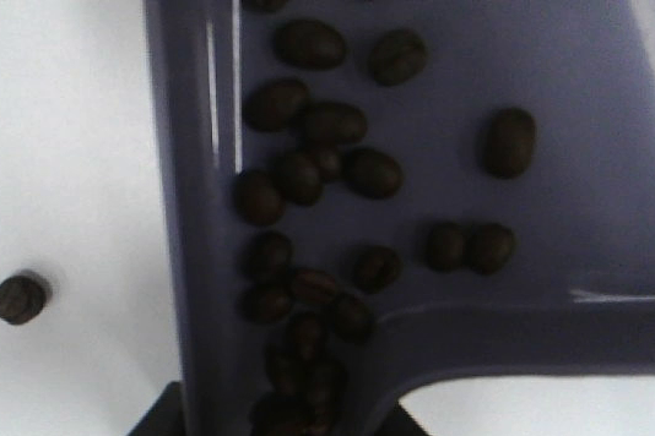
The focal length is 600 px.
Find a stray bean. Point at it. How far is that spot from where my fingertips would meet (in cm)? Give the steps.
Where the fingertips would meet: at (273, 426), depth ≈ 12.1 cm
Stray bean: at (17, 298), depth ≈ 12.2 cm
Ahead = object depth − fingertip depth = 12.2 − 12.1 = 0.1 cm
Right of the fingertips ≈ -5.1 cm
Down from the fingertips ≈ -2.6 cm
Distance = √(ahead² + right² + down²) = √(0.1² + (-5.1)² + (-2.6)²) = 5.7 cm
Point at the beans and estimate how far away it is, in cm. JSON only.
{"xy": [313, 283], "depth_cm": 11.4}
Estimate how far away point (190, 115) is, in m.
0.106
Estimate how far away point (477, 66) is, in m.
0.106
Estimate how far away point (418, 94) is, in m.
0.107
